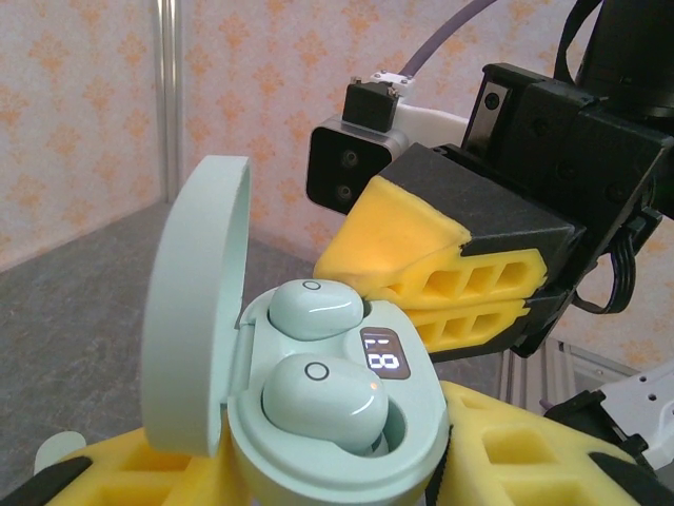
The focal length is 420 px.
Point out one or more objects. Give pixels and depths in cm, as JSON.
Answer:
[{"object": "lit display", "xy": [384, 353], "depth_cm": 8.4}, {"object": "pale mint charging case", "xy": [416, 422], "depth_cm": 6.8}]

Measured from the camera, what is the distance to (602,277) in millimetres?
623

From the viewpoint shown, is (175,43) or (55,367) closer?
(55,367)

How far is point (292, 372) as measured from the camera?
6.7 cm

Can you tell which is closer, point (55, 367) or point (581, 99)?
point (581, 99)

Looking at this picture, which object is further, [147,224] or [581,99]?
[147,224]

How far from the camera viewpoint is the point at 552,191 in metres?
0.132

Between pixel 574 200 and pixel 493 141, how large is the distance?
1.46 inches

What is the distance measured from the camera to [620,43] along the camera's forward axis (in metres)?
0.164

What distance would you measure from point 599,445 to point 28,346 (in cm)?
60.3

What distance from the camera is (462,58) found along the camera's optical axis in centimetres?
57.4

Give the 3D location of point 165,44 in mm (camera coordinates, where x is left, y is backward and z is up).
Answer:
(290, -719, 366)

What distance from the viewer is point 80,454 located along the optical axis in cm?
6.4

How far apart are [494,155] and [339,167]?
71 millimetres

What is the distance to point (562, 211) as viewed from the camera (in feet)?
0.428

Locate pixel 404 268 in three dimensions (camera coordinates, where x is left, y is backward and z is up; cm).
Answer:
(-1.7, -9.9, -0.3)

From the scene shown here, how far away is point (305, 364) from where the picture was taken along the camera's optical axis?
2.68 inches

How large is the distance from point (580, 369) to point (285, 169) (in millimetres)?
593
